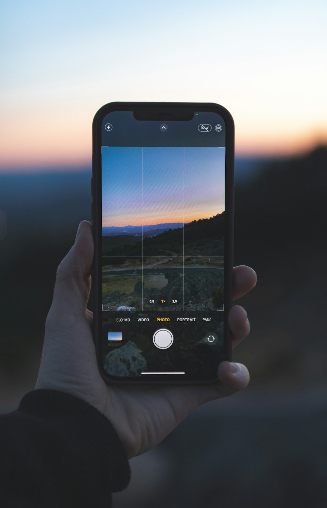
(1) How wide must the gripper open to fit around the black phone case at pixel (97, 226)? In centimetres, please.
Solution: 8 centimetres
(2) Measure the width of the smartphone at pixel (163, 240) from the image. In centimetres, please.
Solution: 8 centimetres
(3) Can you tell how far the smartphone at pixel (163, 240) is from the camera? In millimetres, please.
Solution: 316 millimetres
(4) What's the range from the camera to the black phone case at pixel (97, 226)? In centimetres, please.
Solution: 31 centimetres
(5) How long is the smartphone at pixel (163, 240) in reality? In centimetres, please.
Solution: 16 centimetres
